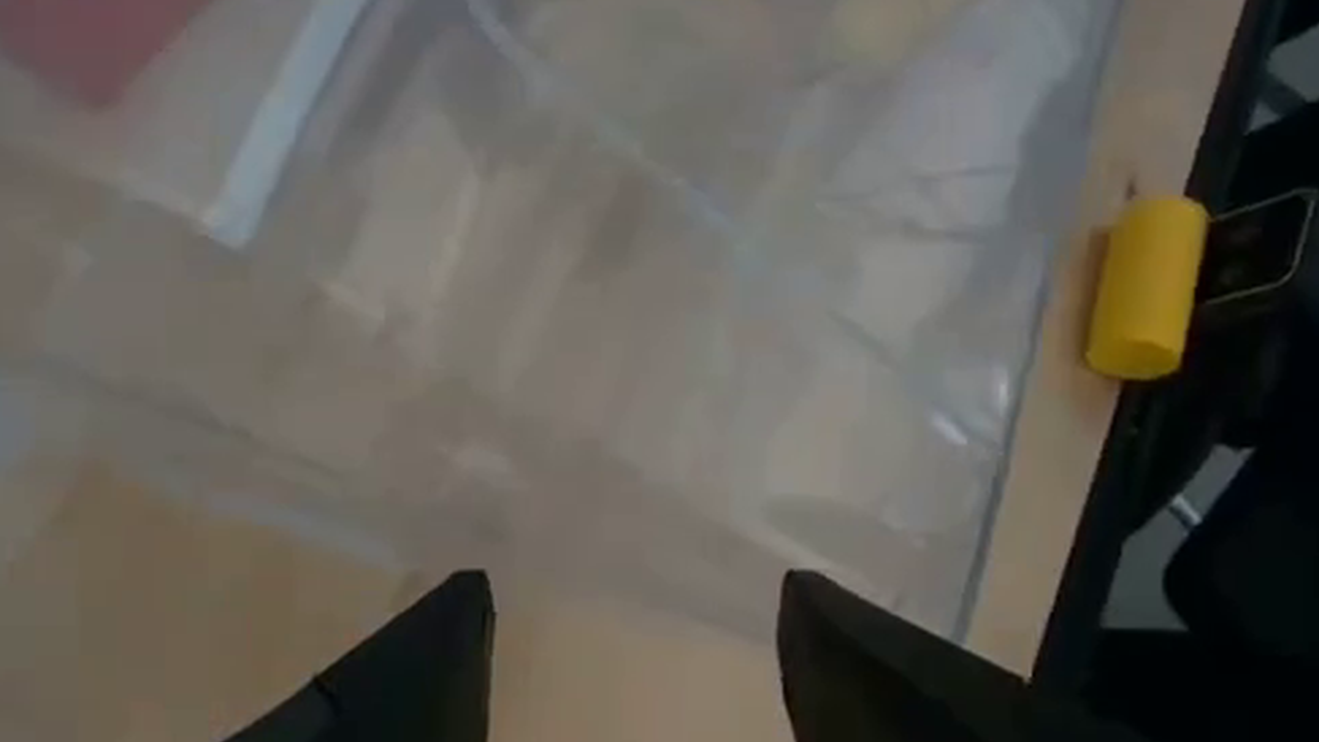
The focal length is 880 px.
the yellow block located at x=1141, y=312 depth (from camera) = 31.5 centimeters.
length of the yellow block located at x=1141, y=312 = 6.9 centimeters.
